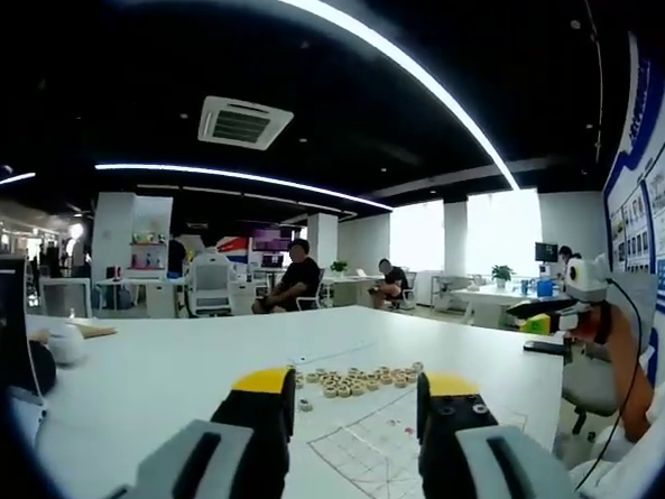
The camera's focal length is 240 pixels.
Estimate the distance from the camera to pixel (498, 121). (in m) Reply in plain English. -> The camera depth at pixel (498, 121) is 2.07 metres.
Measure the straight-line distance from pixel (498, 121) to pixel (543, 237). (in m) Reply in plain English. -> The Euclidean distance from pixel (498, 121) to pixel (543, 237) measures 2.59 metres.
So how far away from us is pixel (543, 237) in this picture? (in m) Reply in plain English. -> From the lens, pixel (543, 237) is about 3.14 metres away.
